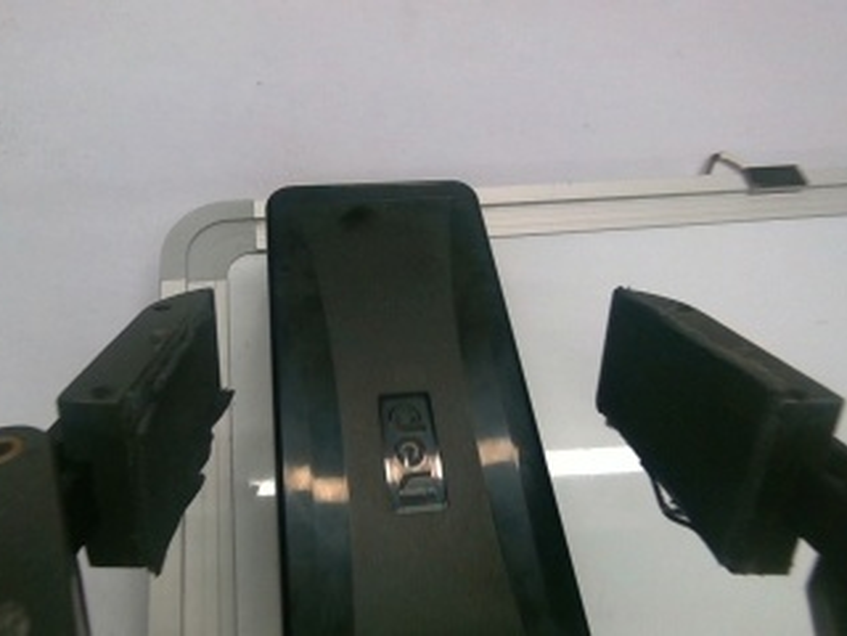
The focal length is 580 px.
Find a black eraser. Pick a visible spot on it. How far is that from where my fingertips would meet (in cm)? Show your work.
Where the fingertips would meet: at (403, 328), depth ≈ 11.2 cm
Black eraser: at (393, 427), depth ≈ 10.6 cm
Ahead = object depth - fingertip depth = 10.6 - 11.2 = -0.6 cm
Right of the fingertips ≈ -0.2 cm
Down from the fingertips ≈ 1.8 cm
Straight-line distance = sqrt(ahead^2 + right^2 + down^2) = sqrt((-0.6)^2 + (-0.2)^2 + 1.8^2) = 1.9 cm
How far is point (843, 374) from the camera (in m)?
0.150
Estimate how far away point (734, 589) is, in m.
0.125
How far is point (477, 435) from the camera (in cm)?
10.6
